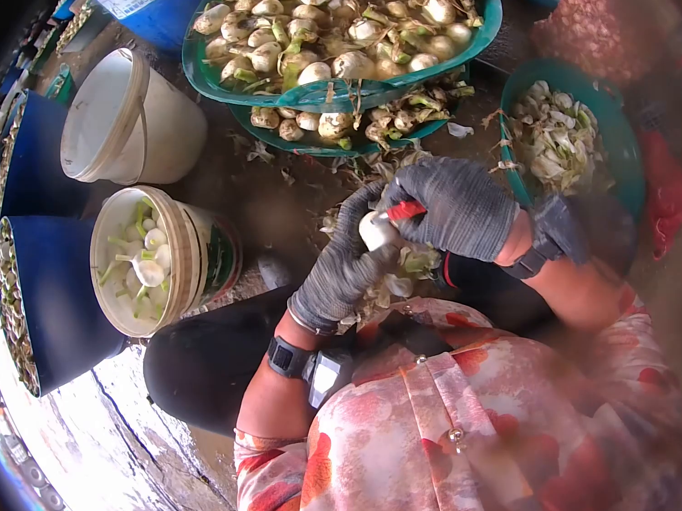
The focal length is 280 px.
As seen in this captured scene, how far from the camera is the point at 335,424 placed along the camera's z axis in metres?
0.206

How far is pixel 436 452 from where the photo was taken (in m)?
0.149

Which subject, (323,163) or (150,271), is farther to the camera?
(323,163)

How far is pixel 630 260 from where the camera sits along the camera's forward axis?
0.227m

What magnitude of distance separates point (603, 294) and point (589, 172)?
0.483 meters

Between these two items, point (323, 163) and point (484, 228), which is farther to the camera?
point (323, 163)

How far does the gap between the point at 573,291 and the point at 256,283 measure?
681mm

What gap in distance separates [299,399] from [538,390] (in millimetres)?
233

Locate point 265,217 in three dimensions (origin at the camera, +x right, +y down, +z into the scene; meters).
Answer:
(-0.197, -0.099, 0.702)

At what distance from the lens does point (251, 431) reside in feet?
0.854

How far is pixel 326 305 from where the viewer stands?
10.25 inches

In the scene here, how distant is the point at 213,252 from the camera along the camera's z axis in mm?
547

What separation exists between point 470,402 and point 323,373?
0.465ft

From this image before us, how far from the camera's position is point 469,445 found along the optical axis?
0.473ft

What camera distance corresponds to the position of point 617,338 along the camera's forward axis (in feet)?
0.561

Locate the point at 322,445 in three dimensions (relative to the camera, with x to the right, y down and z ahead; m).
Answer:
(-0.021, 0.161, 0.200)

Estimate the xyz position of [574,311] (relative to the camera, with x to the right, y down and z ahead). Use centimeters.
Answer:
(24.9, 6.1, 21.9)

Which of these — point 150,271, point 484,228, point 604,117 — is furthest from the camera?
point 604,117

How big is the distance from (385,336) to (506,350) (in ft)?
0.526

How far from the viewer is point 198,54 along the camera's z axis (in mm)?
337

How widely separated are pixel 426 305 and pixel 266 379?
0.222 metres

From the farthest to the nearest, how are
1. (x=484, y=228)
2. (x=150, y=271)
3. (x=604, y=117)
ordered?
(x=604, y=117) → (x=150, y=271) → (x=484, y=228)
